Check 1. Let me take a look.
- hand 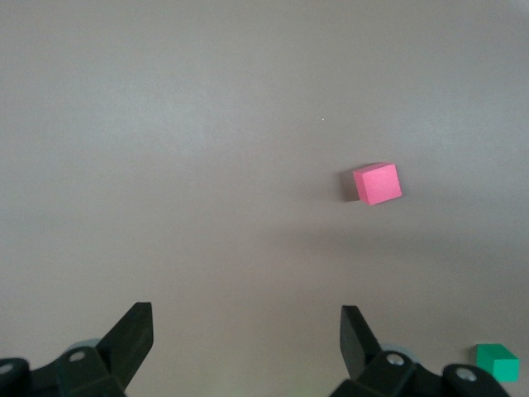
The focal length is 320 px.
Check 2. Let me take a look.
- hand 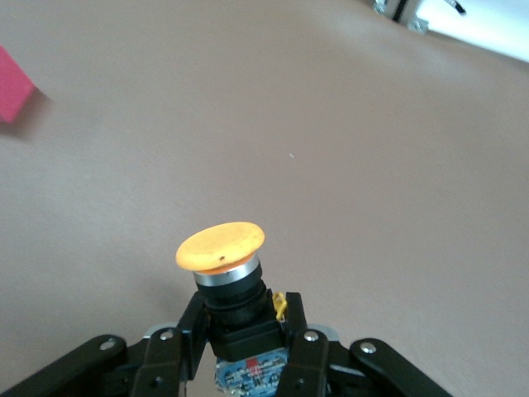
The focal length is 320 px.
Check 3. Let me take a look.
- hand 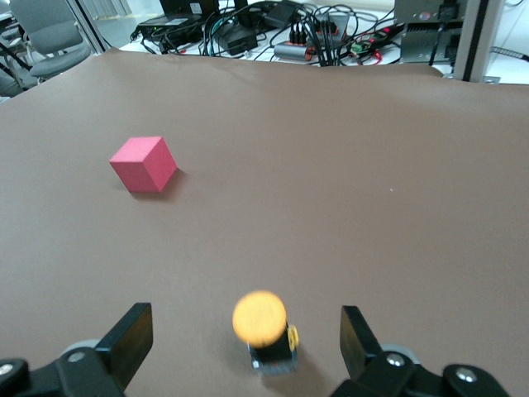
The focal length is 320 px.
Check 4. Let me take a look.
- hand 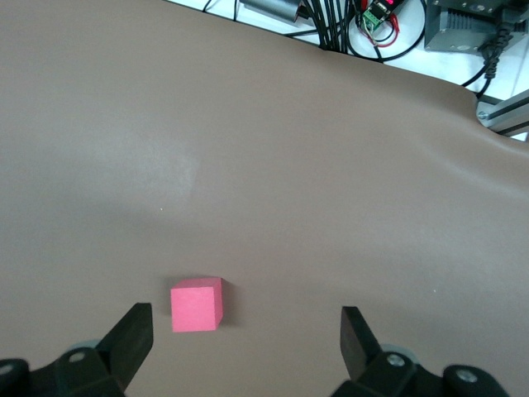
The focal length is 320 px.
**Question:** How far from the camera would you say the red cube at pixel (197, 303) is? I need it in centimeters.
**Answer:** The camera is 43.0 cm from the red cube at pixel (197, 303).

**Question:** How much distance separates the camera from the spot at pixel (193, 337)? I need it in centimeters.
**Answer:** The camera is 48.8 cm from the spot at pixel (193, 337).

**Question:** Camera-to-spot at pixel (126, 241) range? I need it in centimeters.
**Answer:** 49.8 cm.

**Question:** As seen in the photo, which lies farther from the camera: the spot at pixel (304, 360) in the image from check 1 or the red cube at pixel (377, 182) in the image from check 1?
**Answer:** The spot at pixel (304, 360) in the image from check 1 is the more distant one.

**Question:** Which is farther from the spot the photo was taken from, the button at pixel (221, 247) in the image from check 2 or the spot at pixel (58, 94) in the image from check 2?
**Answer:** My answer is the spot at pixel (58, 94) in the image from check 2.

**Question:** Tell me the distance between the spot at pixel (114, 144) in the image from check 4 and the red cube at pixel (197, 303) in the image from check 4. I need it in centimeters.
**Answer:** About 28.1 cm.

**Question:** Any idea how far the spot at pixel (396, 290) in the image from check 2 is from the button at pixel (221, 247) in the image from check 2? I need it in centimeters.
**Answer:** ~22.3 cm

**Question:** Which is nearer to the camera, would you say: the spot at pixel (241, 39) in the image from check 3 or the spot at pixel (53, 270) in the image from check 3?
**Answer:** Should be the spot at pixel (53, 270) in the image from check 3.

